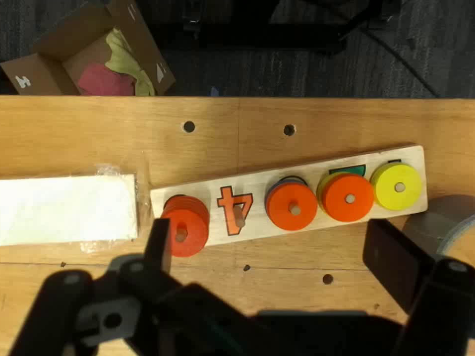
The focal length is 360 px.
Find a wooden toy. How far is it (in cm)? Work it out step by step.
Pixel: (294, 203)
Opposite edges: (285, 167), (296, 231)
Span in the image = √((296 − 285)² + (231 − 167)²) = 65 px
Real span ≈ 5.0 cm
Depth = focal length × real span / span in the image = 360 × 5.0 / 65 = 27.7 cm
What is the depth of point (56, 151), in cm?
30.0
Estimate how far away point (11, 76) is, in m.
0.958
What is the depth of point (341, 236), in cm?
30.1
